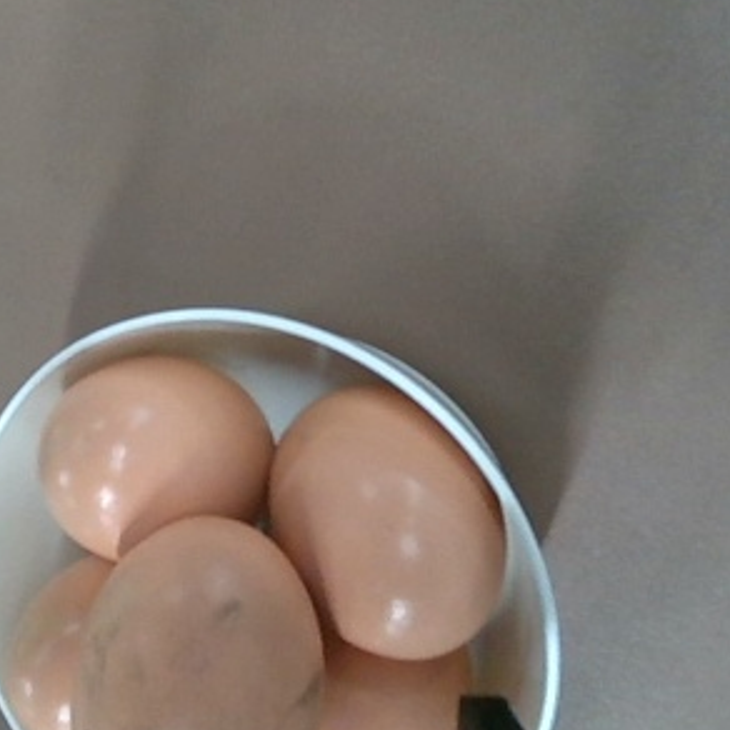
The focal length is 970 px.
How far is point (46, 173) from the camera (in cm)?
21.9
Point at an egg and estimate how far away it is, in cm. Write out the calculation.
Location: (198, 698)
Endpoints: (81, 675), (318, 714)
Size in pixels = √((318 − 81)² + (714 − 675)²) = 240 px
Actual size ≈ 3.8 cm
Distance from the camera = focal length × actual size / size in pixels = 970 × 3.8 / 240 = 15.4 cm
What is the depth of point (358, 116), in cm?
19.2
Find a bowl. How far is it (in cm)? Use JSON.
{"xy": [286, 361], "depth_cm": 17.8}
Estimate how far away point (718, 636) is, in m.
0.188
